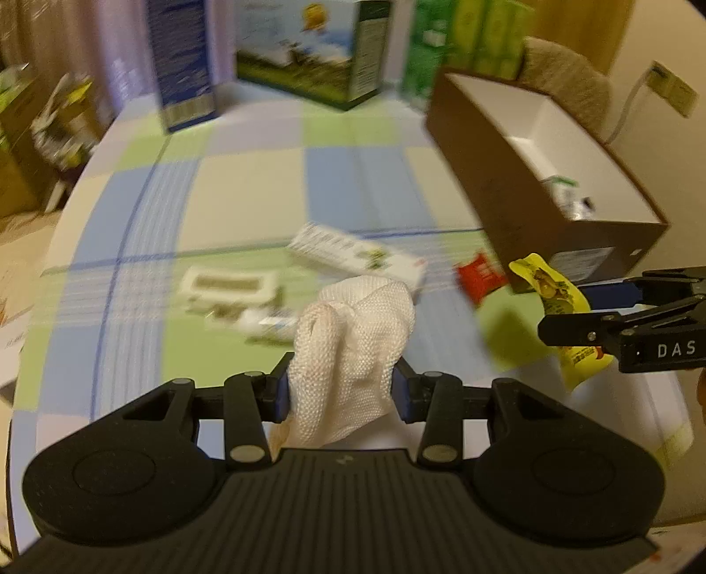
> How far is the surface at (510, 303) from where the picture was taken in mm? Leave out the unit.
321
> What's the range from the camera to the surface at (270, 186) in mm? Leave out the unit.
385
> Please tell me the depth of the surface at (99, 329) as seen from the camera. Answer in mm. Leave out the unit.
255
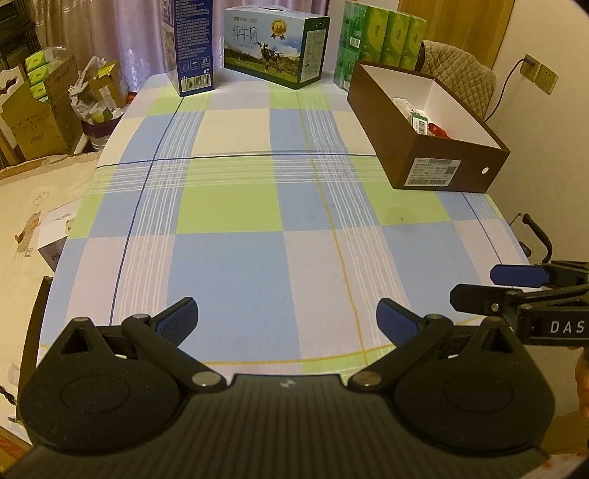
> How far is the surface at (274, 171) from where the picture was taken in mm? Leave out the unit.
449
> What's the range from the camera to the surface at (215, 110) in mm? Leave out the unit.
560
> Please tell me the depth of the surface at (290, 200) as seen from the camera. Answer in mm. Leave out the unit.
413
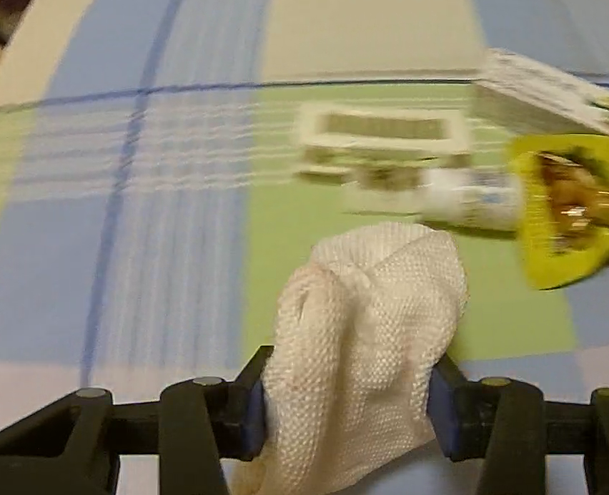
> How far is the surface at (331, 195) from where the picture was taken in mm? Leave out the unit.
266
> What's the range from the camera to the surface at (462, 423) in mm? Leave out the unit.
101
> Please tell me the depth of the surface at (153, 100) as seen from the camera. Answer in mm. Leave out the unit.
308
